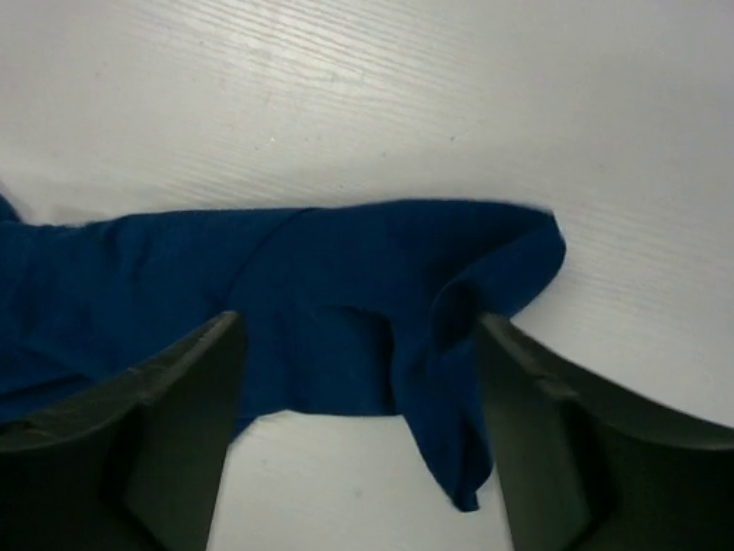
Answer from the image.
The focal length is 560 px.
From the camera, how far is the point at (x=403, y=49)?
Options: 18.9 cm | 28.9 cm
28.9 cm
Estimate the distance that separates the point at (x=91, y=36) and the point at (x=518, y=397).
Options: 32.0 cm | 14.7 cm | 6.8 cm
32.0 cm
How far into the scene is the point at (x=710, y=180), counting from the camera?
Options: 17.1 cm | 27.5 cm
27.5 cm
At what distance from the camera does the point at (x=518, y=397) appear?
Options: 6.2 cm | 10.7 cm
10.7 cm
